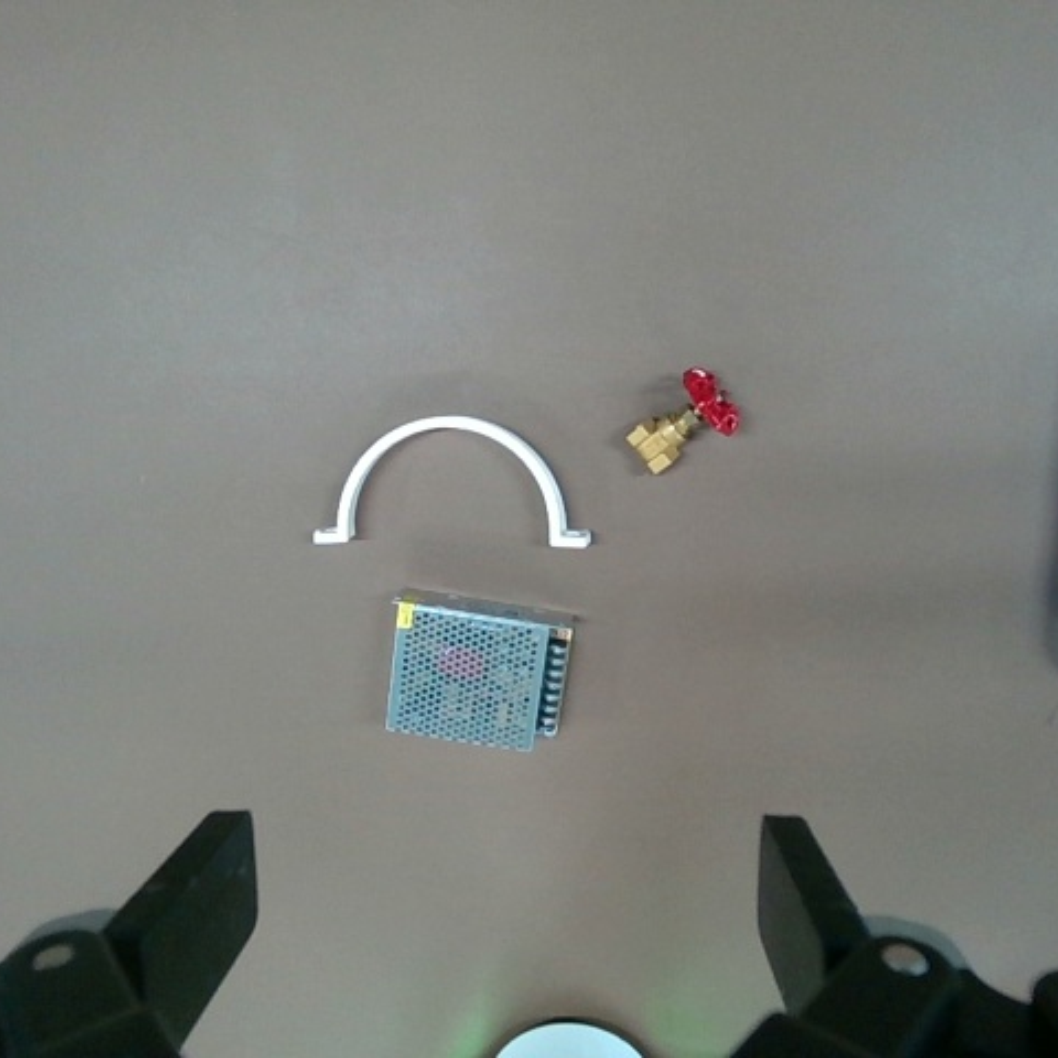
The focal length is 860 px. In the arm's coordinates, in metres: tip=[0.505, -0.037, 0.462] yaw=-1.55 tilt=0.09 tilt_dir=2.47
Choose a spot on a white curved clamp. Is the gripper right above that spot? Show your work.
White curved clamp: at (560, 538)
Going straight down, the gripper lands at: (583, 523)
Offset right in the image ≈ -0.015 m
Offset up in the image ≈ -0.008 m
Image right, in the arm's axes = (cos(yaw), sin(yaw)) = (cos(-1.55), sin(-1.55)) = (0.021, -1.000)
Image up, in the arm's axes = (-sin(yaw), cos(yaw)) = (1.000, 0.021)
Move = offset right × image right + offset up × image up = -0.015 × (0.021, -1.000) + (-0.008) × (1.000, 0.021) = (-0.008, 0.015) m
Target = tip + move = (0.505, -0.037) + (-0.008, 0.015) = (0.497, -0.022) m
Length of the move = √((-0.008)² + 0.015²) = 0.017 m
Lined up (within 0.02 m)? 0.017 < 0.02, so yes
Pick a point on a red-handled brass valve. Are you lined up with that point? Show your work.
Red-handled brass valve: at (657, 439)
Going straight down, the gripper lands at: (583, 523)
Offset right in the image ≈ 0.053 m
Offset up in the image ≈ 0.061 m
Image right, in the arm's axes = (cos(yaw), sin(yaw)) = (cos(-1.55), sin(-1.55)) = (0.021, -1.000)
Image up, in the arm's axes = (-sin(yaw), cos(yaw)) = (1.000, 0.021)
Move = offset right × image right + offset up × image up = 0.053 × (0.021, -1.000) + 0.061 × (1.000, 0.021) = (0.062, -0.052) m
Target = tip + move = (0.505, -0.037) + (0.062, -0.052) = (0.567, -0.089) m
Length of the move = √(0.062² + (-0.052)²) = 0.081 m
Lined up (within 0.02 m)? 0.081 ≥ 0.02, so no
